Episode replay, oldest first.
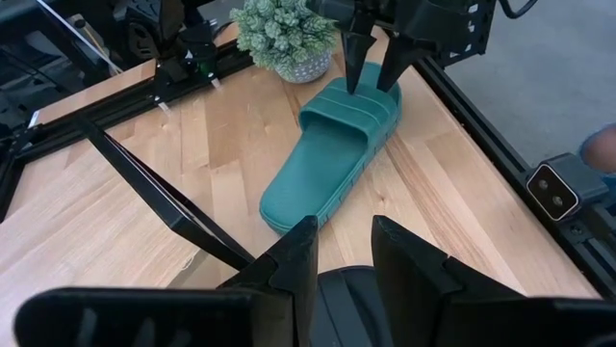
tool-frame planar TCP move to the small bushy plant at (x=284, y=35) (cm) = left: 4.7 / up: 9.2
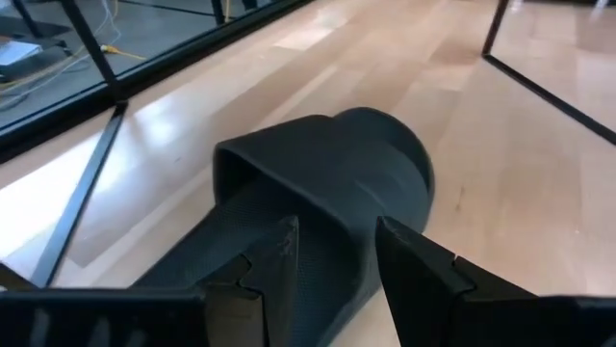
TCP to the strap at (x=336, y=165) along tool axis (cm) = 3.9
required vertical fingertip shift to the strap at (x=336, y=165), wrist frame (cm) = up: 1.2
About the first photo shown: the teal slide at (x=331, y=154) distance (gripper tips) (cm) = 28.6
